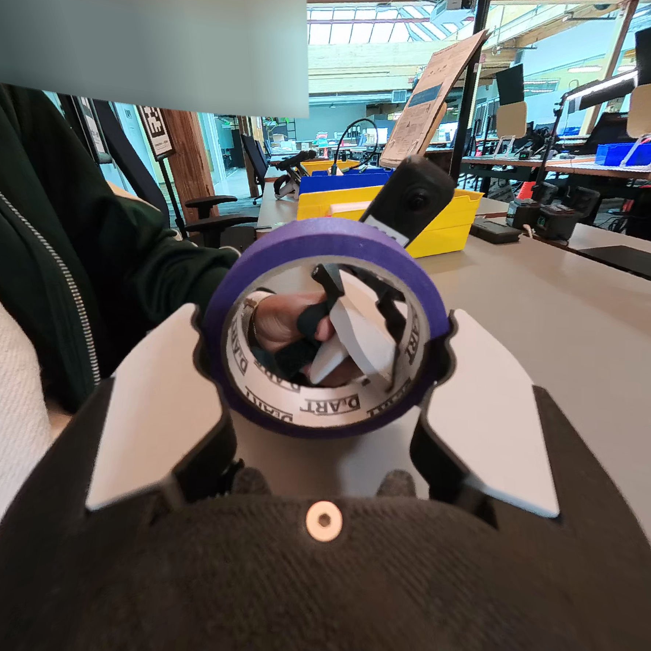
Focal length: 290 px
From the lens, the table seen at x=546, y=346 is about 30.7 centimeters away.
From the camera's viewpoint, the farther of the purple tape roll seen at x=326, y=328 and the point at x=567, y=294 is the point at x=567, y=294.
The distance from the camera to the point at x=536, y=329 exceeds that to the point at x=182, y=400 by 25.7 centimeters.
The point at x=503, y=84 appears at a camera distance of 217.1 centimeters.
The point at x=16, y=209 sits 19.1 centimeters from the camera.
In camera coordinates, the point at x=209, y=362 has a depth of 10.7 centimeters.
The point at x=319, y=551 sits 4.8 centimeters from the camera.
